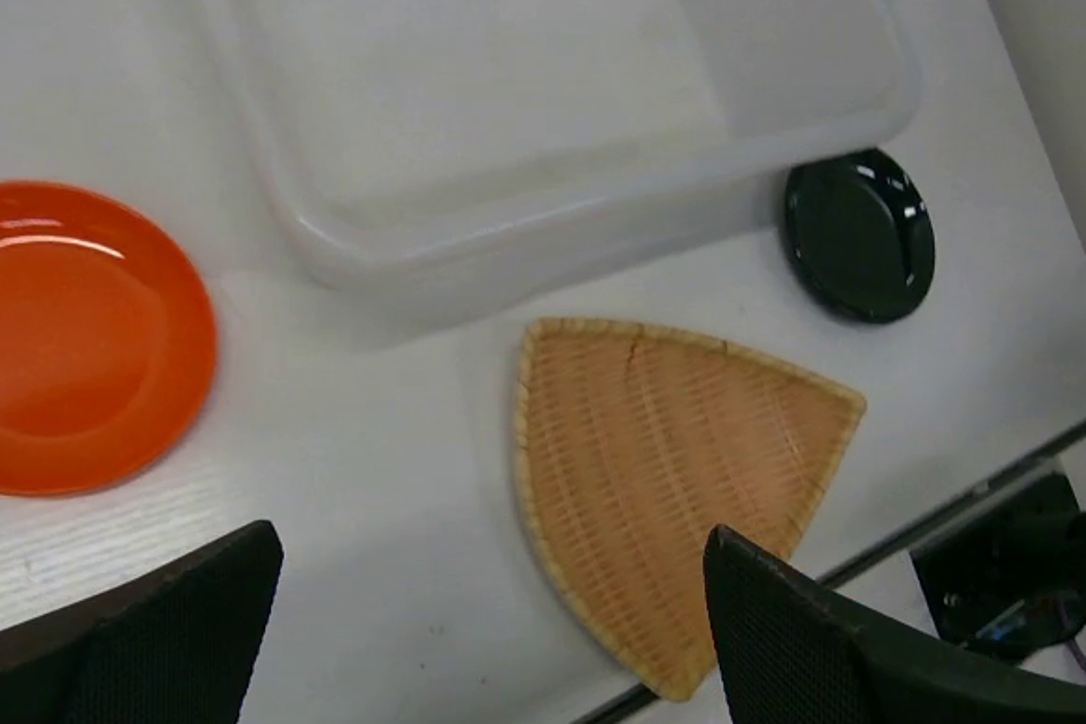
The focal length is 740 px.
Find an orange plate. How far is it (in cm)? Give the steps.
Position in the image: (70, 337)
Edge pixels: (67, 188), (67, 491)
Size in the image = 491 - 188 = 303 px
Physical size ≈ 14.7 cm
Depth = focal length · physical size / size in the image = 740 · 14.7 / 303 = 35.9 cm
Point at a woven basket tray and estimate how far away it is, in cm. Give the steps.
Position in the image: (658, 434)
Edge pixels: (579, 616), (711, 339)
Size in the image = √((711 - 579)² + (616 - 339)²) = 307 px
Physical size ≈ 18.9 cm
Depth = focal length · physical size / size in the image = 740 · 18.9 / 307 = 45.6 cm
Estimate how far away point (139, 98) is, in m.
0.38
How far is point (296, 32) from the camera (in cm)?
42.1
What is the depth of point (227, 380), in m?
0.38
